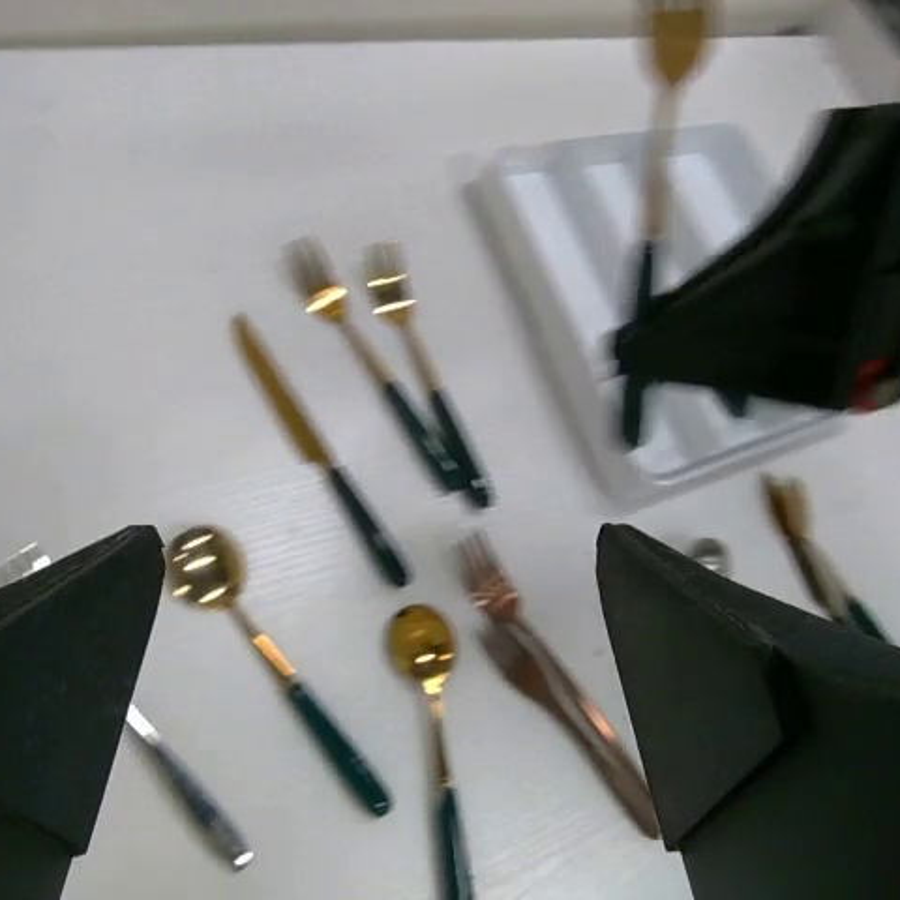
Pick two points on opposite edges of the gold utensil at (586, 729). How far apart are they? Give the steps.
Actual size ≈ 20.8 cm
Endpoints: (461, 544), (658, 835)
Size in the image = √((658 - 461)² + (835 - 544)²) = 351 px
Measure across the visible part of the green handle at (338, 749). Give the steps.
Actual size ≈ 8.4 cm
Endpoints: (290, 685), (386, 813)
Size in the image = √((386 - 290)² + (813 - 685)²) = 160 px
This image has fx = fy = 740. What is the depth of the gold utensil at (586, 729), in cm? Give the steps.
Depth = focal length × actual size / size in the image = 740 × 20.8 / 351 = 43.9 cm
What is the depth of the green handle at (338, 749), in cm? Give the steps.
Depth = focal length × actual size / size in the image = 740 × 8.4 / 160 = 38.9 cm
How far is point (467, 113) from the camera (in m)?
0.58
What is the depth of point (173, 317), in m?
0.45
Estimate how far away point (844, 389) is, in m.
0.26
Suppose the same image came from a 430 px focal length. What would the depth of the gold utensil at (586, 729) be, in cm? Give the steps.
Depth = focal length × actual size / size in the image = 430 × 20.8 / 351 = 25.5 cm
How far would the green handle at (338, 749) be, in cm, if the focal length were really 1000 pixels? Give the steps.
Depth = focal length × actual size / size in the image = 1000 × 8.4 / 160 = 52.5 cm
